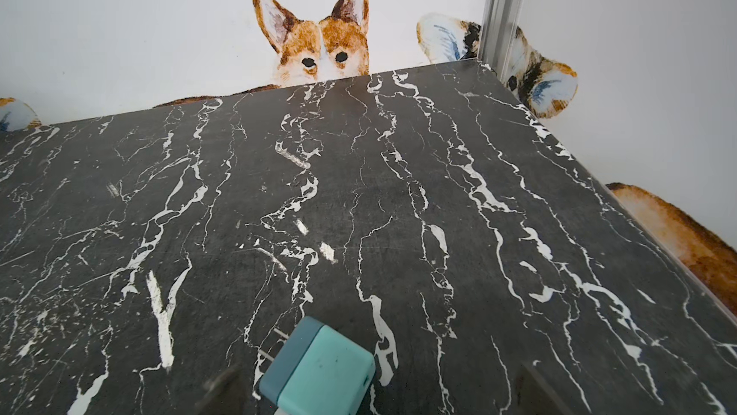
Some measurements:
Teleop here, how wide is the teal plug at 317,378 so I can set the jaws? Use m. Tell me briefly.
Around 0.049 m, I'd say.
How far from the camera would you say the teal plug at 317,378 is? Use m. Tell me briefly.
Roughly 0.145 m from the viewpoint.
